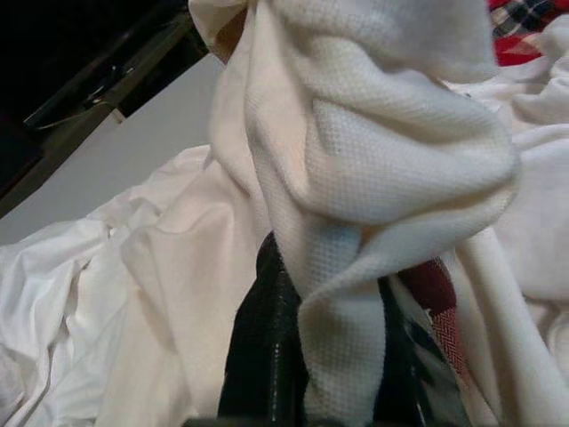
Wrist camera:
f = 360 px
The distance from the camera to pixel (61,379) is 24.8 cm.
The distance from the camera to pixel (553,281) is 11.9 cm.
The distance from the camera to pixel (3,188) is 104.7 cm.
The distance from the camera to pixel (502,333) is 10.1 cm.
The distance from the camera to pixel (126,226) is 34.6 cm.
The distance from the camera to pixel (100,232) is 35.5 cm.
